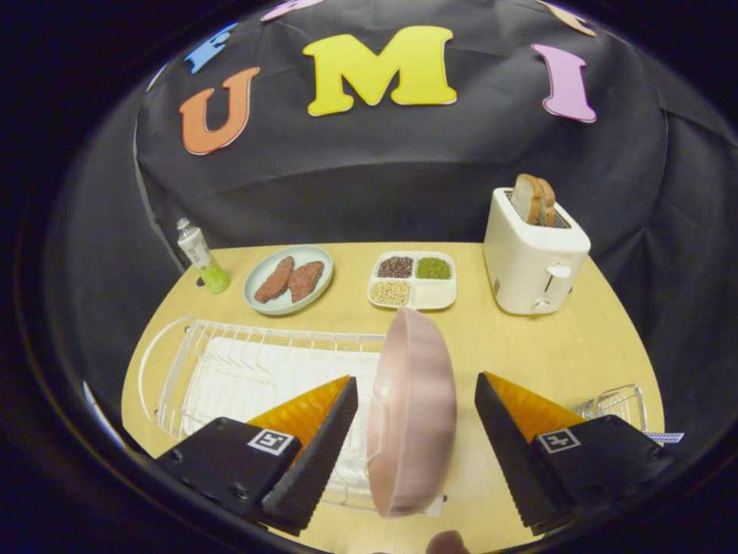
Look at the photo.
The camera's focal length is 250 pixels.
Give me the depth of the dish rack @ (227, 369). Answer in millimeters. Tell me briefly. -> Estimated at 356 mm.
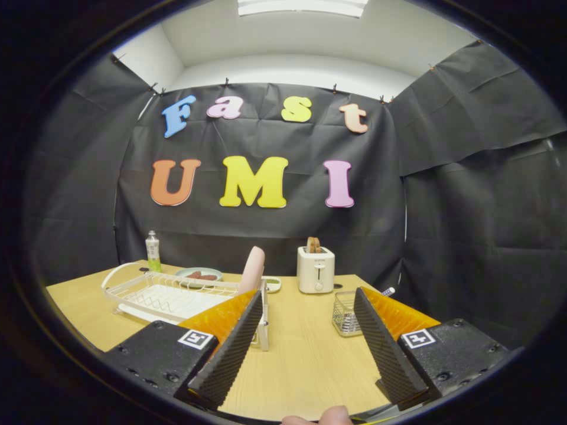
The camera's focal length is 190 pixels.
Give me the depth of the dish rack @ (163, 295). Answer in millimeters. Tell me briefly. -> Estimated at 439 mm.
